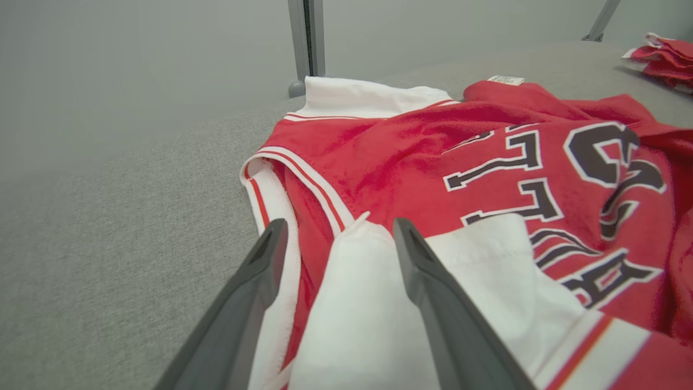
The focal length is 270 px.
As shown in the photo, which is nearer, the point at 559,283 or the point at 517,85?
the point at 559,283

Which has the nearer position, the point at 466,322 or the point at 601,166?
the point at 466,322

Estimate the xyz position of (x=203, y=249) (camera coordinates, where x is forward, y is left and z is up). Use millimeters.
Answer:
(152, 82, -25)

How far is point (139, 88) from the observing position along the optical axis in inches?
18.44

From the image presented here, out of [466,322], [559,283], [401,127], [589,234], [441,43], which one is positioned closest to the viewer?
[466,322]

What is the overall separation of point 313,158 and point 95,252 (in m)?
0.145

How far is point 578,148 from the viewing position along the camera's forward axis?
157 mm

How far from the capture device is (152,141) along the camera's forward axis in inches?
9.73

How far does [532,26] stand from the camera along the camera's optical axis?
0.754m

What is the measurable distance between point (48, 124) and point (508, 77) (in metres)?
0.699

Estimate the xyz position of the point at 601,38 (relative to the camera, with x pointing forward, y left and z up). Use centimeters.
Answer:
(88.1, -89.8, 59.1)

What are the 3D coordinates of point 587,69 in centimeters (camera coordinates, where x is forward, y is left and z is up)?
(32.6, -30.9, 17.6)

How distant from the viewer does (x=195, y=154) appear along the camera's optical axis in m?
0.223

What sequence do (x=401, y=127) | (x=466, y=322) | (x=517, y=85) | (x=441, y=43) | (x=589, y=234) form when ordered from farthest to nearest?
(x=441, y=43) > (x=517, y=85) > (x=401, y=127) > (x=589, y=234) > (x=466, y=322)

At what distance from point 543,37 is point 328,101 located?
947 mm

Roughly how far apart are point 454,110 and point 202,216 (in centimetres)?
19.3

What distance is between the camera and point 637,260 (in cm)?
12.2

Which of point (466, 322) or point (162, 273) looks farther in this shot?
point (162, 273)

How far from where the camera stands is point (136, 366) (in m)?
0.113

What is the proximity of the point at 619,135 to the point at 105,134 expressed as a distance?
0.716 meters

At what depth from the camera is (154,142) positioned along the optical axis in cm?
24.6

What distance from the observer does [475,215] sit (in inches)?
5.85

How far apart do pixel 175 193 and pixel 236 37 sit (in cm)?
43.2
